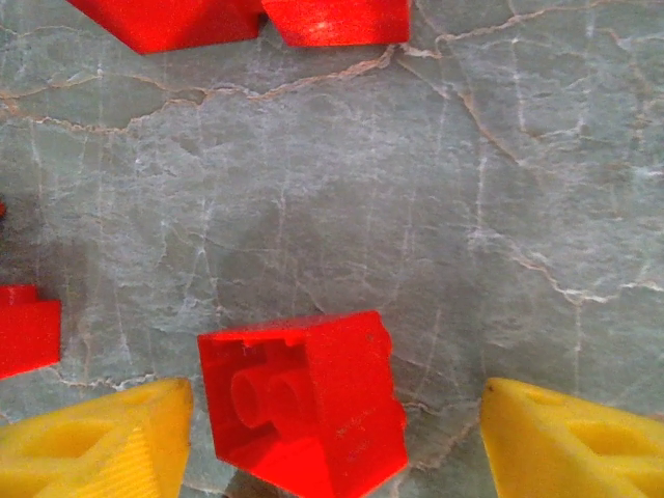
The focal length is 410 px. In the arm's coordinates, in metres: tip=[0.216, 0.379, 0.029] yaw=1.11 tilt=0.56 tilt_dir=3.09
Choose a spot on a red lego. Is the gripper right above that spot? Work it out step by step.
Red lego: at (302, 399)
Spot straight below the gripper: (337, 398)
Gap right in the picture ≈ -0.003 m
Gap up in the picture ≈ 0.004 m
Picture right, in the arm's axes = (cos(yaw), sin(yaw)) = (cos(1.11), sin(1.11)) = (0.445, 0.896)
Picture up, in the arm's axes = (-sin(yaw), cos(yaw)) = (-0.896, 0.445)
Move = gap right × picture right + gap up × picture up = -0.003 × (0.445, 0.896) + 0.004 × (-0.896, 0.445) = (-0.005, -0.001) m
New position = tip + move = (0.216, 0.379) + (-0.005, -0.001) = (0.211, 0.378) m
Length of the move = √((-0.005)² + (-0.001)²) = 0.005 m
Lined up (within 0.02 m)? 0.005 < 0.02, so yes
